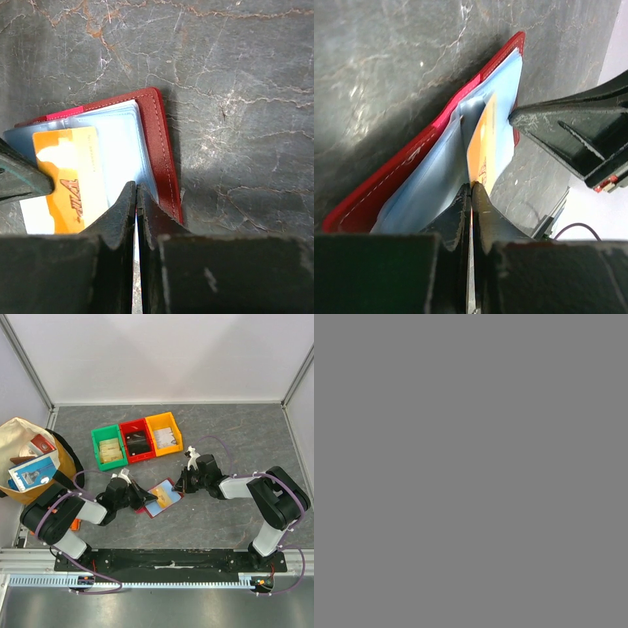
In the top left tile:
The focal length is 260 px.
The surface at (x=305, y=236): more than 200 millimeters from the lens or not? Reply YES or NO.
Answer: NO
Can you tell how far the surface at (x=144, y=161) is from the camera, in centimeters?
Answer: 14.5 centimeters
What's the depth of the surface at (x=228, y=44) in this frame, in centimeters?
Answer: 12.1 centimeters
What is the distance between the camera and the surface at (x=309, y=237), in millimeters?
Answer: 113 millimeters
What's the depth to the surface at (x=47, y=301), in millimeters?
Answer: 28 millimeters
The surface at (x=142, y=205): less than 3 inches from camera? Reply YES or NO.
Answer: NO
